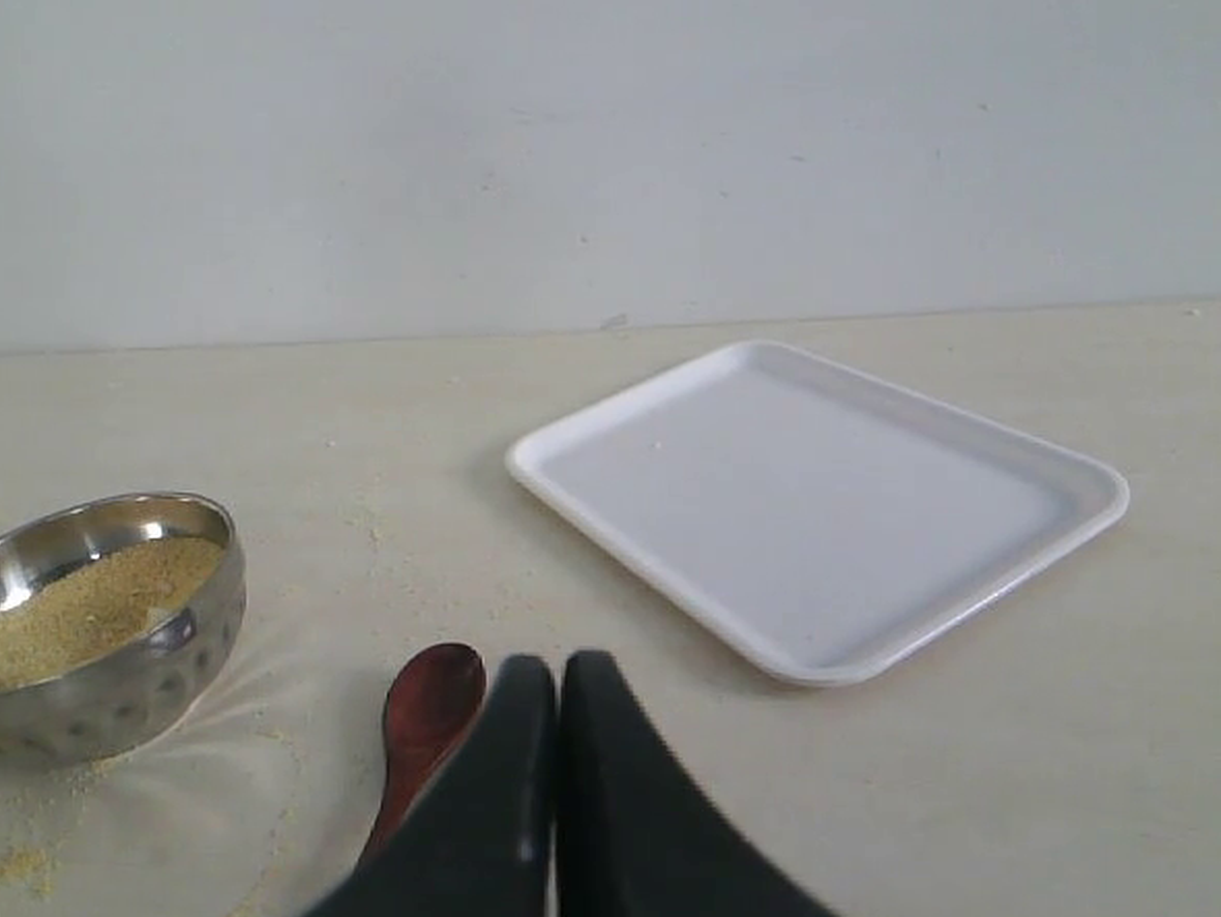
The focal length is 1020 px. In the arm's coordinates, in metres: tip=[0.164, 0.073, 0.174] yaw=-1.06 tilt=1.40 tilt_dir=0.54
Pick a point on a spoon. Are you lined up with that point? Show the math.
Spoon: pixel (435, 694)
Where the gripper would land if it went straight down: below the image
Offset right in the image ≈ -0.084 m
Offset up in the image ≈ 0.214 m
Image right, in the arm's axes = (cos(yaw), sin(yaw)) = (cos(-1.06), sin(-1.06)) = (0.489, -0.872)
Image up, in the arm's axes = (-sin(yaw), cos(yaw)) = (0.872, 0.489)
Move = offset right × image right + offset up × image up = -0.084 × (0.489, -0.872) + 0.214 × (0.872, 0.489) = (0.146, 0.178) m
Goal = tip + move = (0.164, 0.073) + (0.146, 0.178) = (0.310, 0.251) m
Length of the move = √(0.146² + 0.178²) = 0.230 m
Lined up (within 0.02 m)? 0.230 ≥ 0.02, so no
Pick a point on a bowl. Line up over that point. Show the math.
Bowl: pixel (81, 715)
Where the gripper would land if it went straight down: below the image
Offset right in the image ≈ -0.206 m
Offset up in the image ≈ 0.191 m
Image right, in the arm's axes = (cos(yaw), sin(yaw)) = (cos(-1.06), sin(-1.06)) = (0.489, -0.872)
Image up, in the arm's axes = (-sin(yaw), cos(yaw)) = (0.872, 0.489)
Move = offset right × image right + offset up × image up = -0.206 × (0.489, -0.872) + 0.191 × (0.872, 0.489) = (0.066, 0.273) m
Goal = tip + move = (0.164, 0.073) + (0.066, 0.273) = (0.230, 0.346) m
Length of the move = √(0.066² + 0.273²) = 0.281 m
Lined up to begin with (within 0.02 m)? 0.281 ≥ 0.02, so no
